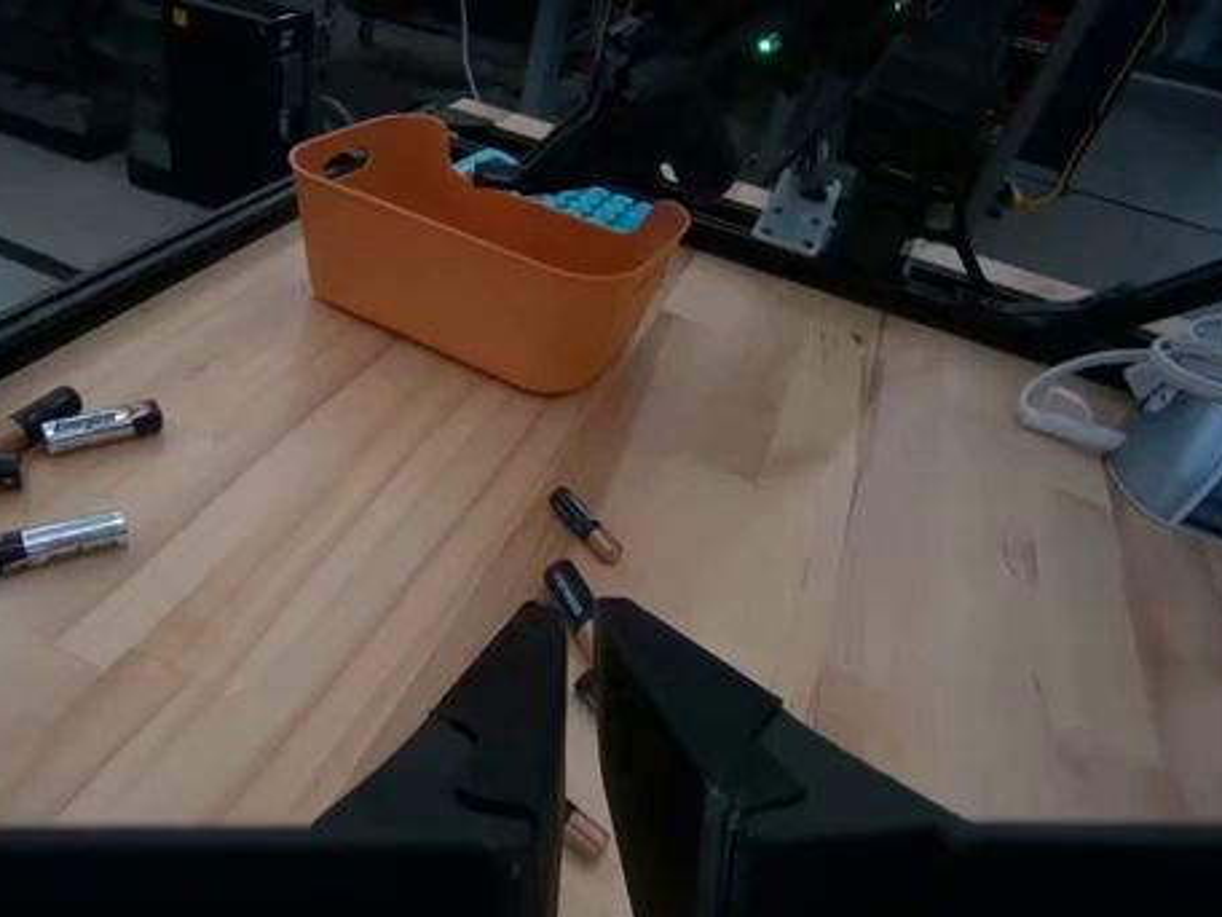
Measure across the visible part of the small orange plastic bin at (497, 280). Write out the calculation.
True span ≈ 19.5 cm
Edge pixels: (296, 188), (642, 311)
Span in the image = √((642 − 296)² + (311 − 188)²) = 367 px
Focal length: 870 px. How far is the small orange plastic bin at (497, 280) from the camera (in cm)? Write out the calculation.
Depth = focal length × true span / span in the image = 870 × 19.5 / 367 = 46.2 cm
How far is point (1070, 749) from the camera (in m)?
0.336
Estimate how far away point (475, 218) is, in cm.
56.4
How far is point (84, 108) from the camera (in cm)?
248.7
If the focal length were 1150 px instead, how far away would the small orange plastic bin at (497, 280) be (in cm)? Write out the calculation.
Depth = focal length × true span / span in the image = 1150 × 19.5 / 367 = 61.1 cm
